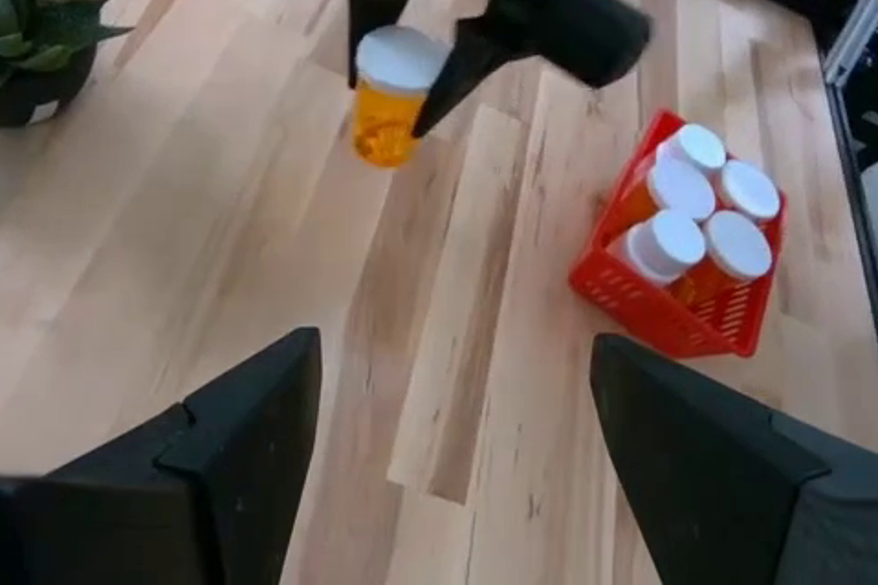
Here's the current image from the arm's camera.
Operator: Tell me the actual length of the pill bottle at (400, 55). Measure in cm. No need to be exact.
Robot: The longest side of the pill bottle at (400, 55) is approximately 7 cm.
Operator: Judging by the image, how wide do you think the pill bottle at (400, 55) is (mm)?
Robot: To grasp the pill bottle at (400, 55), the gripper must open about 33 mm.
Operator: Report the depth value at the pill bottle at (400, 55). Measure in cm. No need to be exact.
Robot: The pill bottle at (400, 55) appears at a camera distance of 29 cm.
